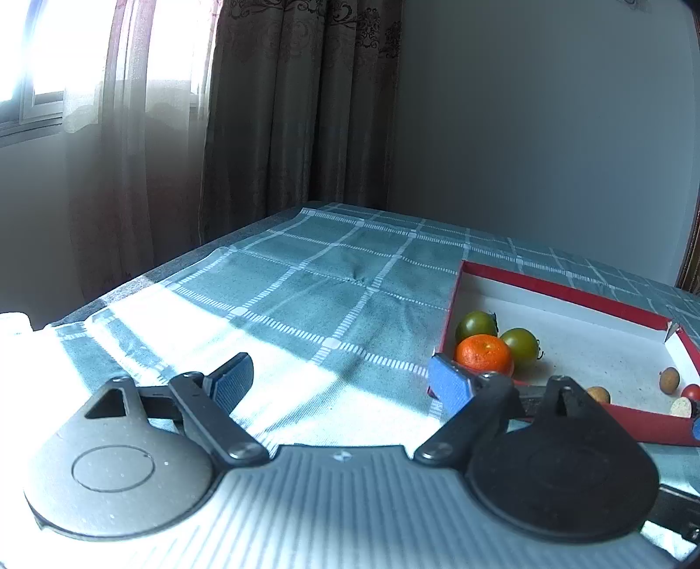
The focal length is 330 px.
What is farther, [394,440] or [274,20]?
[274,20]

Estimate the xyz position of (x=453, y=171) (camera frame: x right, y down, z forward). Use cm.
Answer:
(42.9, -41.2, 116.8)

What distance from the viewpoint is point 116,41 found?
415mm

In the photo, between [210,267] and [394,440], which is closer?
[394,440]

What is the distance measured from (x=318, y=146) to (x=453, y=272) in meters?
0.701

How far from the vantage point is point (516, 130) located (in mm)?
975

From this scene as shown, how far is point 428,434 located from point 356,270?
0.230 m

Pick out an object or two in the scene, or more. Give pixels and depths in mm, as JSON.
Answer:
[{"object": "red cardboard tray", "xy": [568, 291], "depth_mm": 307}, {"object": "dimpled mandarin", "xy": [483, 354], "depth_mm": 199}, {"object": "woven teal checked tablecloth", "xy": [315, 289], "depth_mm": 330}]

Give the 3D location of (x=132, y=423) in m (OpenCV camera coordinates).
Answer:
(-0.053, 0.037, 0.065)

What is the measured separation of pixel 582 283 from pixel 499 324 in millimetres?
256

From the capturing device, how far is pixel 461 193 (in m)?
1.177

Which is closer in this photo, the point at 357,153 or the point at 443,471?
the point at 443,471

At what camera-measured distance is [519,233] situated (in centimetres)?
109.6

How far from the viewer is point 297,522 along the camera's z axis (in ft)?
0.135

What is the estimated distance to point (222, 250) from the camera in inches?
15.49

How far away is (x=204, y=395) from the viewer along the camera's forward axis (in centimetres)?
8.7

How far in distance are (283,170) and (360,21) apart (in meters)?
0.693

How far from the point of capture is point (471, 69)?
981 millimetres
